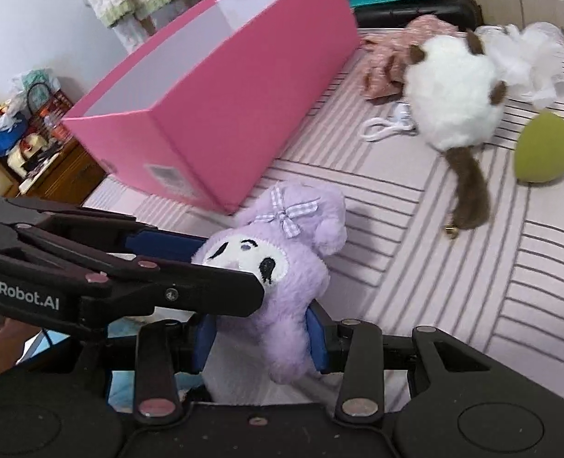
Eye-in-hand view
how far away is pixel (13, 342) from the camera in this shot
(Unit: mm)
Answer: Approx. 130 mm
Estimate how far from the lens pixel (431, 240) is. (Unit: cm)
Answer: Approx. 19.1 cm
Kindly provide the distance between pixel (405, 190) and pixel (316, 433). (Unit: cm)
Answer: Approx. 19.5 cm
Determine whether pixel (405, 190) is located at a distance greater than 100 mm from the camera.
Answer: Yes
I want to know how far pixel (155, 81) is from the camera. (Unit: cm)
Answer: Approx. 38.1 cm
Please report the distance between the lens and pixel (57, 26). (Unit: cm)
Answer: Approx. 115.0 cm
